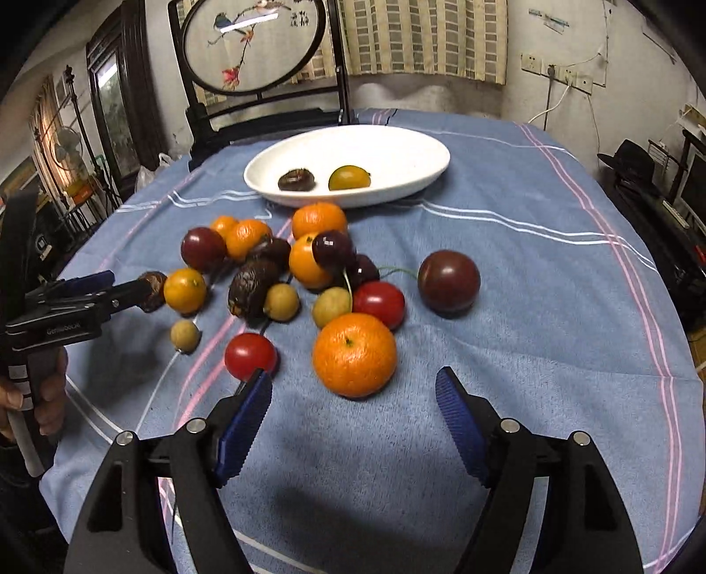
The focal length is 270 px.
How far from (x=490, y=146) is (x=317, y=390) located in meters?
0.473

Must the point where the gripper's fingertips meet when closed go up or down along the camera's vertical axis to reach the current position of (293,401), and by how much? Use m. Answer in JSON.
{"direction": "down", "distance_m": 0.020}

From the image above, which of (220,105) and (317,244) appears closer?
(317,244)

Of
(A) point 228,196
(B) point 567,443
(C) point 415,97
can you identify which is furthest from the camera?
(C) point 415,97

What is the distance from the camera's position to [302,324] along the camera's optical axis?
179 millimetres

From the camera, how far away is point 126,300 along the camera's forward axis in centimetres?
14.1

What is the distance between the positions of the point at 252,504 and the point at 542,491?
0.496ft

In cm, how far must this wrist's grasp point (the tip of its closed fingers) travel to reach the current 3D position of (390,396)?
2.7

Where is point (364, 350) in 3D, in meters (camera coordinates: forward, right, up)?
(0.126, 0.005, -0.023)

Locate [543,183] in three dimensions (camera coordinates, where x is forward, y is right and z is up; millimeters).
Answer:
(281, 260, 161)

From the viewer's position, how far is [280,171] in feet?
1.117

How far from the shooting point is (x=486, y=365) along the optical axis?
0.467 ft

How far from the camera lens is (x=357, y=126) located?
375mm

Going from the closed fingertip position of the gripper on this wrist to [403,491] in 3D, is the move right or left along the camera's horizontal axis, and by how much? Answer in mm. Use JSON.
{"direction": "right", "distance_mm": 22}

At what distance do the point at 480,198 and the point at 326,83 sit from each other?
0.939m

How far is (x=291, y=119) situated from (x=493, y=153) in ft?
1.240

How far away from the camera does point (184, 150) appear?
1221 millimetres

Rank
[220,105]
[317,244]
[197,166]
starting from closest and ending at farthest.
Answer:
[317,244] → [197,166] → [220,105]

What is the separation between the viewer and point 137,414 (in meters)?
0.136

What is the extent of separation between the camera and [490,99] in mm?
763

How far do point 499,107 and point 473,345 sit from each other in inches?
44.88

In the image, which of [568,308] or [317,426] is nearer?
[317,426]

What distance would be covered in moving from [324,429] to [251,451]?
0.142ft

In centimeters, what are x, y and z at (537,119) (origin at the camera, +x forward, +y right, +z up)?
(72.7, 74.2, 73.4)

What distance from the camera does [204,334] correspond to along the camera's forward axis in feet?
0.590

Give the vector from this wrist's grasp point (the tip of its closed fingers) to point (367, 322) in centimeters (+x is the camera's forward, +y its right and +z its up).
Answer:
(0.6, 0.5, 2.6)

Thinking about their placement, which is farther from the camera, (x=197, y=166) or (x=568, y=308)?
(x=197, y=166)
